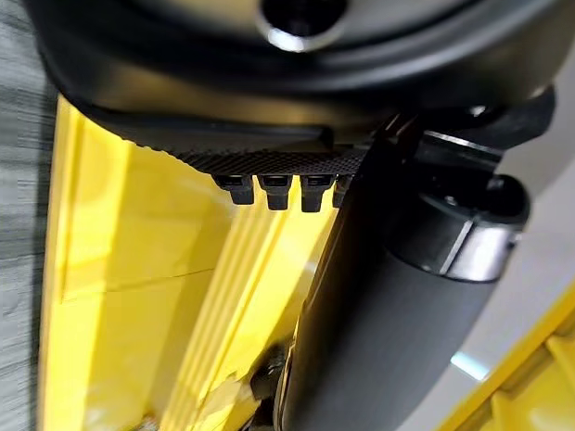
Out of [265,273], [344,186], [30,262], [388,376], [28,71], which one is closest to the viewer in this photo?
[388,376]

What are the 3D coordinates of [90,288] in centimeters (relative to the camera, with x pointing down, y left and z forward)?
(15.3, 40.6, 59.2)

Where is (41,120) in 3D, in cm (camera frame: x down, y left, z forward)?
(-18.4, 48.0, 57.6)

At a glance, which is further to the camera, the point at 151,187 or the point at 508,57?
the point at 151,187

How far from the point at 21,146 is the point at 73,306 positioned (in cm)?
32.9

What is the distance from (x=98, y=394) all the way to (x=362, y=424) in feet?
3.08

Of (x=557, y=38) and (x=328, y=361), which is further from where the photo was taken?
(x=328, y=361)

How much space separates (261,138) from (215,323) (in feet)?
1.02

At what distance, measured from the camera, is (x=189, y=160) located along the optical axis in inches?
3.46

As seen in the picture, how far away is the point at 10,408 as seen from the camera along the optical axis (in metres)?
0.77

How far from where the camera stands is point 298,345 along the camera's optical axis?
3.53 inches

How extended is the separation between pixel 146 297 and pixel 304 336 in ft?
2.44

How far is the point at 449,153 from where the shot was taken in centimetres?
5.1

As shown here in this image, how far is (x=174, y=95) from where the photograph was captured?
51 mm

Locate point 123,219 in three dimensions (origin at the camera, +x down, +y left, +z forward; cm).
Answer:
(0.9, 32.7, 57.9)

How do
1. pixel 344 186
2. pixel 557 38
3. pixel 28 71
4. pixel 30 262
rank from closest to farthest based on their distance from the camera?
pixel 557 38 < pixel 344 186 < pixel 28 71 < pixel 30 262

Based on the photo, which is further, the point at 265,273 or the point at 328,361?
the point at 265,273

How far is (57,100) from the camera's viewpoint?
1.899 feet

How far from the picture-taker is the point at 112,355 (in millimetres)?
719

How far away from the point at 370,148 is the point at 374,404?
67 millimetres

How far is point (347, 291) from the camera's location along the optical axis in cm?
6.4

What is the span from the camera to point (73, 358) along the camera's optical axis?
2.094ft

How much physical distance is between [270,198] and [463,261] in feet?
0.42
